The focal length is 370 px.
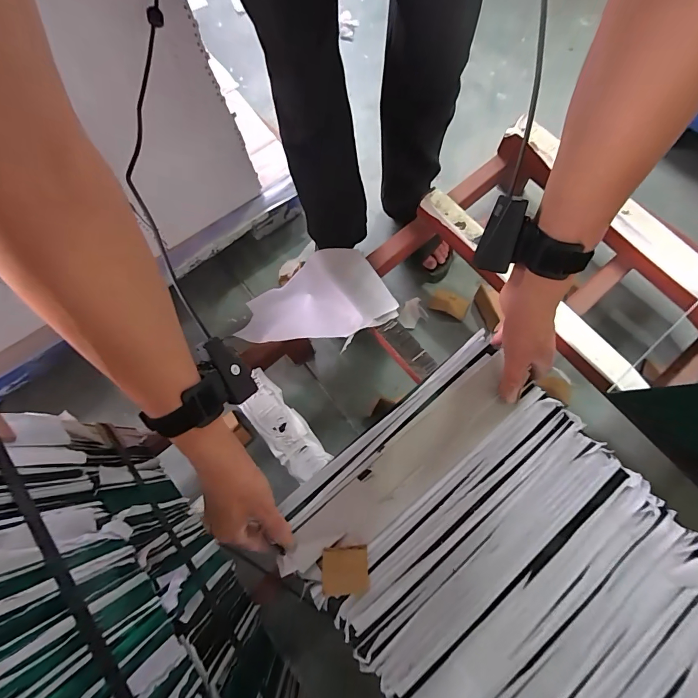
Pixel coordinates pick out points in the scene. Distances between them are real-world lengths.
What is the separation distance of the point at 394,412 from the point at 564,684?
326 millimetres

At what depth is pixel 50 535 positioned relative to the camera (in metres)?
0.33

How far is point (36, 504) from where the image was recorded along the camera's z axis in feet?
1.10

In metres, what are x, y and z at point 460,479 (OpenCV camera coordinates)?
(0.131, 0.153, 0.431)

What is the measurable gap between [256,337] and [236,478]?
46.4 centimetres

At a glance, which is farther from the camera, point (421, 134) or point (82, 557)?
point (421, 134)

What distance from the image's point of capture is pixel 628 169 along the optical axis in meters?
0.28

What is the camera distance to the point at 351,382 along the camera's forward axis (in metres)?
0.88

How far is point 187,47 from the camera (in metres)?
0.57

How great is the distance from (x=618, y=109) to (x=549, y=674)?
523 millimetres

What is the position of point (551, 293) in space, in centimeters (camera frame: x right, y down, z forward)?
(20.0, -5.5, 36.3)

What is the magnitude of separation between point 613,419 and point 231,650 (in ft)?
2.70

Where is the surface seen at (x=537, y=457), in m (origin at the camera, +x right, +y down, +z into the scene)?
(0.226, 0.131, 0.442)

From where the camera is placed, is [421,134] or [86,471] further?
[421,134]

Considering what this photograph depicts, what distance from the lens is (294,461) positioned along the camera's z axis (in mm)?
620

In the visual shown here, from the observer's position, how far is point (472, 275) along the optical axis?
0.93 metres

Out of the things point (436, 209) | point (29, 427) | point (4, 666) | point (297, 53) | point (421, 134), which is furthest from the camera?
point (436, 209)

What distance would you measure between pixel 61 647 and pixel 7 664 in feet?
0.14

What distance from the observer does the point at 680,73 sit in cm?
22.9

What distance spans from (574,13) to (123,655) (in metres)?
1.95

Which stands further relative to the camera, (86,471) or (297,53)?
(297,53)

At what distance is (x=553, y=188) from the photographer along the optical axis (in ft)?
1.05

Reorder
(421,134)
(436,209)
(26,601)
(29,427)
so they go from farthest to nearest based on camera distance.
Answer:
(436,209), (421,134), (29,427), (26,601)
